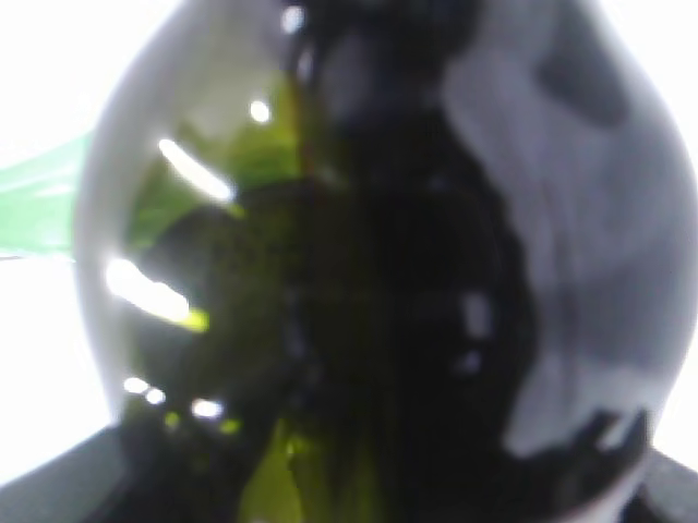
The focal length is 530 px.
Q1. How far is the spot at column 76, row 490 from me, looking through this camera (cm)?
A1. About 6.7 cm.

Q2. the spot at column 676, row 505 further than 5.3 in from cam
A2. no

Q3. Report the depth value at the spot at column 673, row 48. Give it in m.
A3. It's 0.156 m away.

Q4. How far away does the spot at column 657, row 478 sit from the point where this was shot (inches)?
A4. It's about 2.8 in away.

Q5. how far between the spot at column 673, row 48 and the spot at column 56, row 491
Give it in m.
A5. approx 0.180 m

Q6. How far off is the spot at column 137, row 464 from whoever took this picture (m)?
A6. 0.074 m or so.

